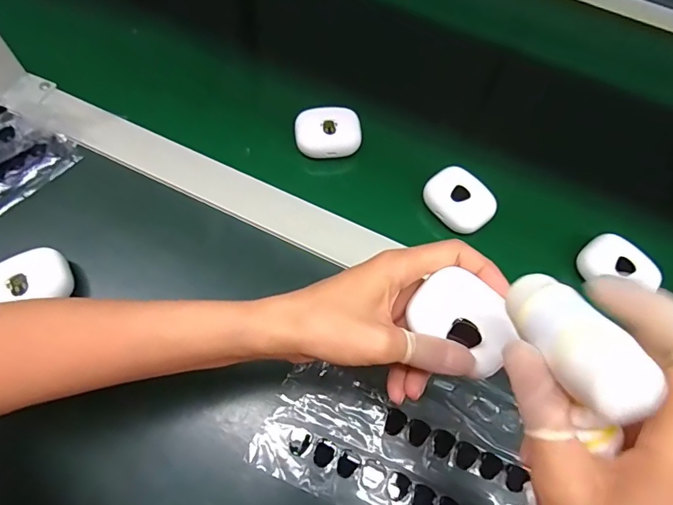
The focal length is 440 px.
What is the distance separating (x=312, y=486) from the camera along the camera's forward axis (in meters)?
0.30

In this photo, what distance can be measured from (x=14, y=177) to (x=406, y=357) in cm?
36.4

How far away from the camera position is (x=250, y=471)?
11.70 inches

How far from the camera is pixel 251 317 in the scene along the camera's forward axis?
0.724 ft

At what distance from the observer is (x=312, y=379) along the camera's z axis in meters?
0.33

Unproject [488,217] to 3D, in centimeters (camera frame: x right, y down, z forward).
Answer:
(12.9, -3.0, 37.6)

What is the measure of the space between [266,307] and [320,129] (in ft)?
0.74

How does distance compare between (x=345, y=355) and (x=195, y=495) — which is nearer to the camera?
(x=345, y=355)

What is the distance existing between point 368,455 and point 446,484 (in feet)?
0.18

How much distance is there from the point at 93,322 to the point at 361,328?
0.14 m

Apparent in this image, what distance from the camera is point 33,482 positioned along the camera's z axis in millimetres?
304

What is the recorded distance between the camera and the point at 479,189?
14.92 inches

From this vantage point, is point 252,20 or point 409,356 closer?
point 409,356

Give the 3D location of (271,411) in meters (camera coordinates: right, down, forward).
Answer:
(-0.047, 0.113, 0.315)

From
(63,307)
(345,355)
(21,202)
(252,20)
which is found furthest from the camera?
(252,20)

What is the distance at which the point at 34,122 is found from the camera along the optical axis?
0.39m

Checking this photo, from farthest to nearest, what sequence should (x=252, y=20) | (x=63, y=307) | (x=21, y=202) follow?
(x=252, y=20) > (x=21, y=202) > (x=63, y=307)

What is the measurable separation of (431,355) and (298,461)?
0.474ft

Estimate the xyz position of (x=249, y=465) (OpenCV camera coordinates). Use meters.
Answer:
(-0.059, 0.144, 0.299)

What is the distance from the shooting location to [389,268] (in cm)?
22.7

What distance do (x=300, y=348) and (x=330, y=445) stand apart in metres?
0.13

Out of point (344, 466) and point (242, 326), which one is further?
point (344, 466)

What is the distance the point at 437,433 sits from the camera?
0.31 metres
